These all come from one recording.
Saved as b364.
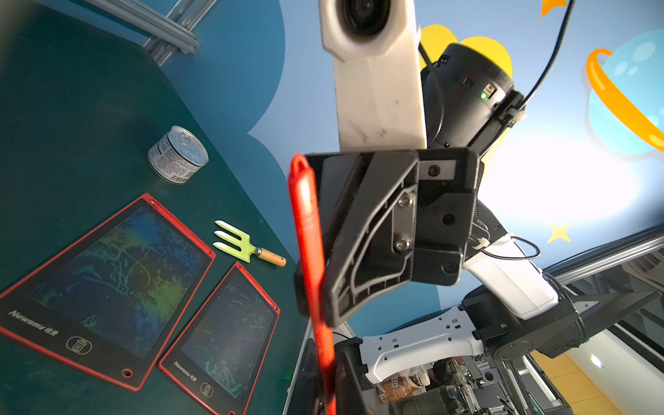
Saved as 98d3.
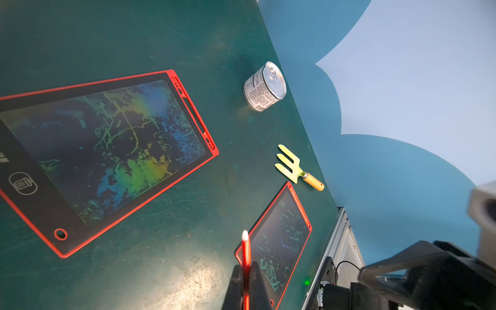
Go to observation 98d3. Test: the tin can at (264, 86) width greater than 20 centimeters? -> nope
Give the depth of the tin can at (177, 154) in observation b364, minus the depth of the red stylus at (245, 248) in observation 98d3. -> 29.8 centimeters
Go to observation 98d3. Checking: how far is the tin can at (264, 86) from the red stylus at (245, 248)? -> around 32.0 centimeters
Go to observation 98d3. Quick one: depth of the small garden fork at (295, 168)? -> around 45.0 centimeters
